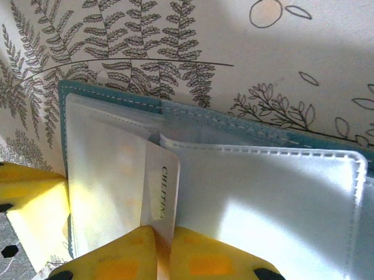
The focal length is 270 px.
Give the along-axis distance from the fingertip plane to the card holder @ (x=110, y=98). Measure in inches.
Around 1.4 inches.

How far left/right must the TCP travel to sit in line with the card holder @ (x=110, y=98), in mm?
Left by 21 millimetres.

